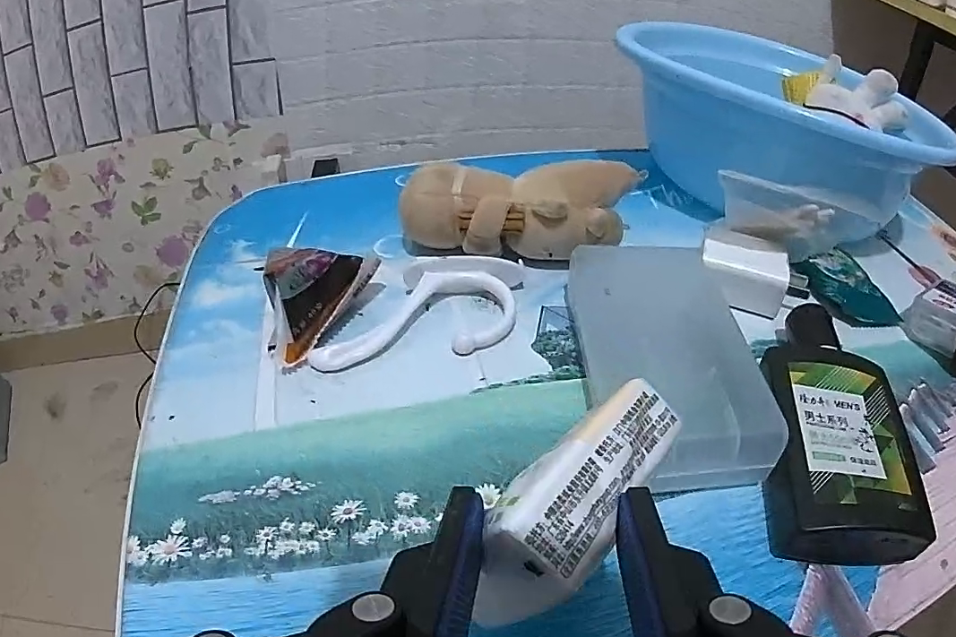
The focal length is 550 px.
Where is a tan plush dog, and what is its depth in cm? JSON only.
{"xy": [543, 212], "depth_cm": 24.5}
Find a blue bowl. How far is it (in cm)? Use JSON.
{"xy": [718, 111], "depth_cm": 26.4}
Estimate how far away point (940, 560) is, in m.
0.163
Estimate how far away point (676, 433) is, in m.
0.140
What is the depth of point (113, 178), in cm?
67.2
